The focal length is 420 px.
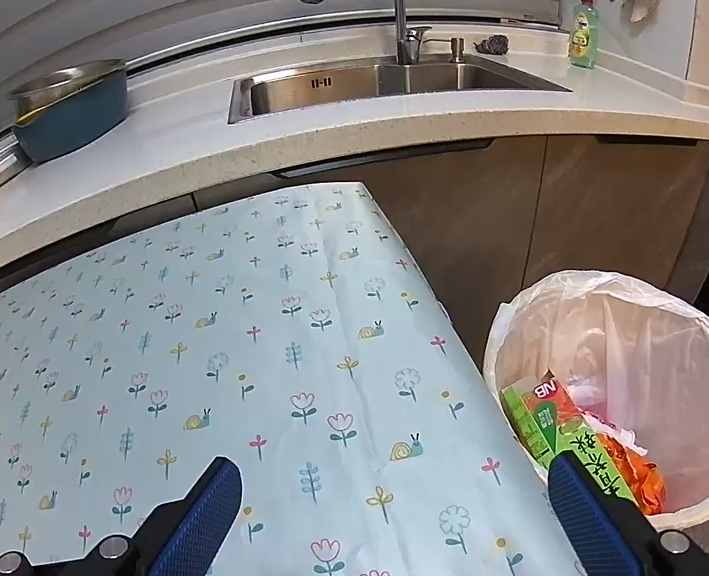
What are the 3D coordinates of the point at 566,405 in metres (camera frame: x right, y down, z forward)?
(0.181, 0.098, 0.320)

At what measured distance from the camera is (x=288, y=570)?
0.176 m

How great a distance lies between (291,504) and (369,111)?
474 mm

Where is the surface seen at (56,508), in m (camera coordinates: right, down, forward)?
(-0.210, 0.140, 0.207)

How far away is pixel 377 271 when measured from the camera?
0.354 meters

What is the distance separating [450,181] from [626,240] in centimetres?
46.0

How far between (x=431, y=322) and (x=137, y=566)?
26.0 centimetres

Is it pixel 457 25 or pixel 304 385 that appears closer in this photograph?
pixel 304 385

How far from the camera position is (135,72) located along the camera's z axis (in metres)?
0.862

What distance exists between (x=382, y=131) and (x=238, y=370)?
13.69 inches

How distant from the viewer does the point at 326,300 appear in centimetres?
33.4

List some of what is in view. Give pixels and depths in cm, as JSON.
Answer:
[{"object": "blue pot", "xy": [67, 106], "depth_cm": 60.4}, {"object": "flowered tablecloth", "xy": [184, 360], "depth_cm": 30.0}]

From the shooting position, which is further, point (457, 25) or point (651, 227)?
point (457, 25)

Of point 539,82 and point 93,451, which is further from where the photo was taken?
point 539,82

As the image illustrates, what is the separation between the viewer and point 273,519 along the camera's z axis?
200mm

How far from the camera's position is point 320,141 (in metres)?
0.490

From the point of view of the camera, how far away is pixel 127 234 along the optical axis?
1.609 feet

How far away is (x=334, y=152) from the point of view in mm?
502
